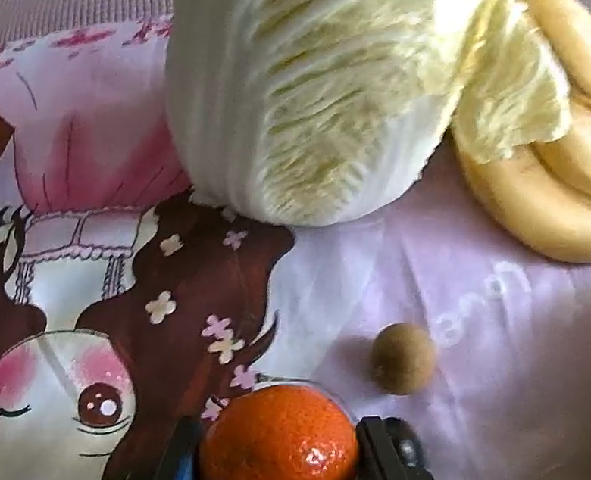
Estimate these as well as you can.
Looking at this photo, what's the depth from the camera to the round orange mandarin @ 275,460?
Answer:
roughly 9.2 cm
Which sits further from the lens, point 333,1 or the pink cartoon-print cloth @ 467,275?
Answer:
the pink cartoon-print cloth @ 467,275
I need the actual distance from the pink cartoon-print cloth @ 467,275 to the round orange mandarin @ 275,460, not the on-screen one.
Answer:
roughly 13.7 cm
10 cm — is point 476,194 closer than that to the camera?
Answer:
no
